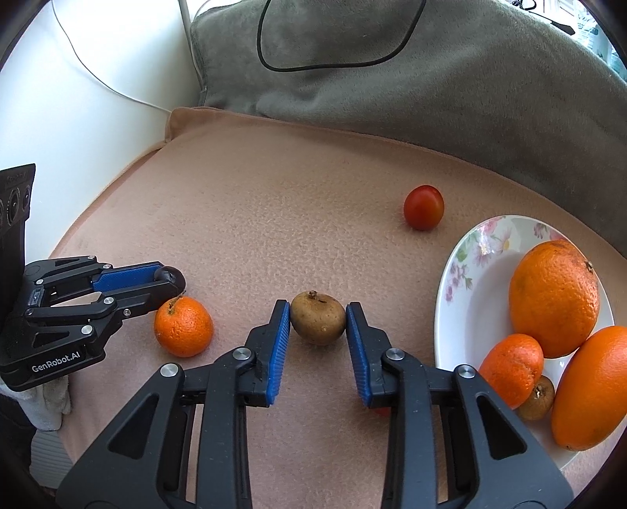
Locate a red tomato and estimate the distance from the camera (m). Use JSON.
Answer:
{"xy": [424, 208], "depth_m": 0.153}

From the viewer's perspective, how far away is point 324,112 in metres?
0.226

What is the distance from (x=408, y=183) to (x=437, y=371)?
0.165 metres

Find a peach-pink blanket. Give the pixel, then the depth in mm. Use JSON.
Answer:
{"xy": [274, 204], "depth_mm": 198}

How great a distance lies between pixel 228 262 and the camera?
167 millimetres

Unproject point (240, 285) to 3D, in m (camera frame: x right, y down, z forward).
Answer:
(-0.050, 0.026, 0.155)

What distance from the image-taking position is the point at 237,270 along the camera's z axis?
162mm

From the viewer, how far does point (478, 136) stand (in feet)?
0.515

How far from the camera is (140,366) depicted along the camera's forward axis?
0.117 metres

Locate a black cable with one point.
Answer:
(341,66)

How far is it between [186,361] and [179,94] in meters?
0.397

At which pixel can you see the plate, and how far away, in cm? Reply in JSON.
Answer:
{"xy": [470, 274], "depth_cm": 11.8}

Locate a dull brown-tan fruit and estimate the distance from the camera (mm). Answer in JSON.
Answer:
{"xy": [318, 318], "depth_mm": 109}

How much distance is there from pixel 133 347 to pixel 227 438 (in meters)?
0.140

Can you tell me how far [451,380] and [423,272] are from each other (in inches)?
3.50

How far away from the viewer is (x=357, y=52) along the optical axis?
0.166m

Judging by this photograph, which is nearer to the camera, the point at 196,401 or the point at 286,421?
the point at 196,401

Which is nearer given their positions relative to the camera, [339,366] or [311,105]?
[339,366]

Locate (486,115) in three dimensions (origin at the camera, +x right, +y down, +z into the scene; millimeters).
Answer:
(139, -107, 137)

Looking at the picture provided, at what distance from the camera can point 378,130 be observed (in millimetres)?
214

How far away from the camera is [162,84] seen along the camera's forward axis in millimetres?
260

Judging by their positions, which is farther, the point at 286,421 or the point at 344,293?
the point at 344,293

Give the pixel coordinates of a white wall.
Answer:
[78, 98]
